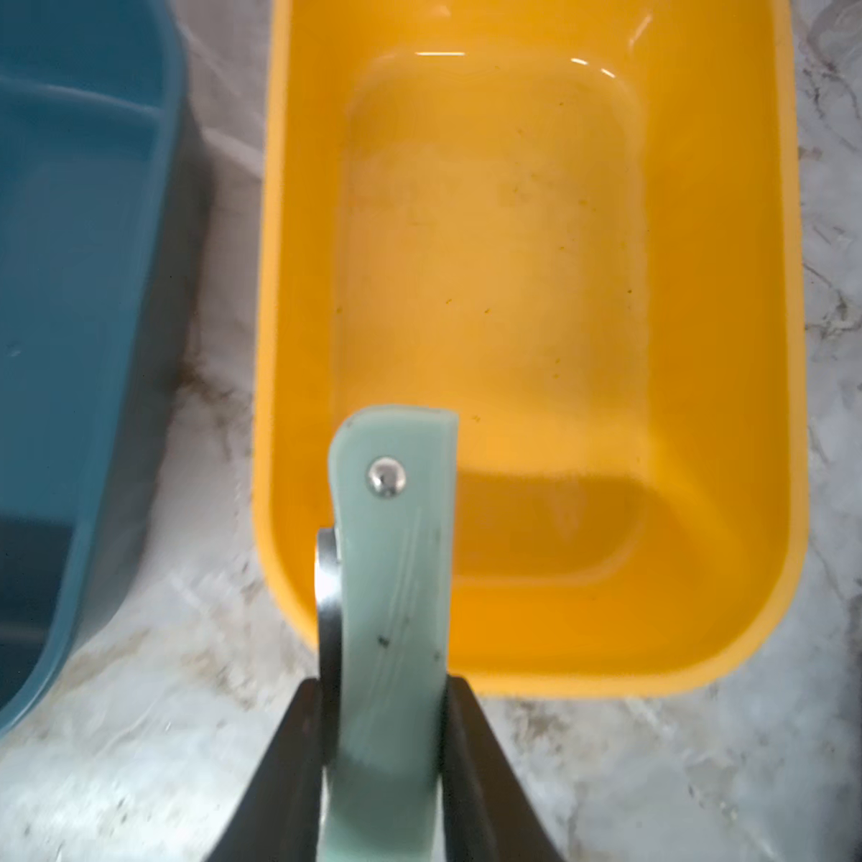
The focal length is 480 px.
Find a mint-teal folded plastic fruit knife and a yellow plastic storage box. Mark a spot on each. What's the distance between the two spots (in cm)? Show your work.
Mint-teal folded plastic fruit knife: at (387, 568), depth ≈ 8.6 cm
Yellow plastic storage box: at (779, 374), depth ≈ 14.8 cm
Difference in the image plane ≈ 12.6 cm
Depth difference = 14.8 - 8.6 = 6.2 cm
Straight-line distance = √(difference in the image plane² + depth difference²) = √(12.6² + 6.2²) = 14.0 cm
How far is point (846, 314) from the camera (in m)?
0.215
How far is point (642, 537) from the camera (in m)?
0.199
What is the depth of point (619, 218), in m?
0.212
